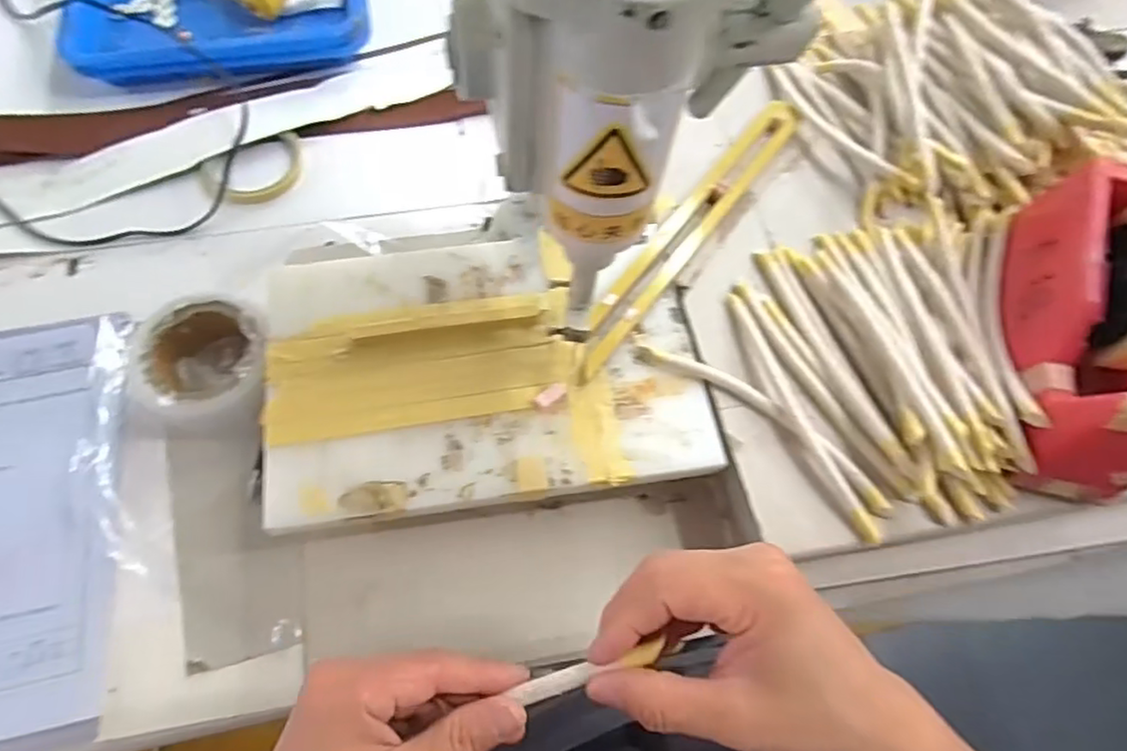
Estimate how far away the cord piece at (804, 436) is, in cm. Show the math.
Edge pixels: (651, 345), (878, 519)
Actual size ≈ 19.4 cm
Apparent size = √((878 - 651)² + (519 - 345)²) = 286 px
Focal length ≈ 650 px
Depth = focal length · actual size / apparent size = 650 · 19.4 / 286 = 44.1 cm
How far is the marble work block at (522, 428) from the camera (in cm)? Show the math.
Edge pixels: (264, 452), (709, 399)
Actual size ≈ 31.6 cm
Apparent size = √((709 - 264)² + (452 - 399)²) = 448 px
Depth = focal length · actual size / apparent size = 650 · 31.6 / 448 = 45.8 cm
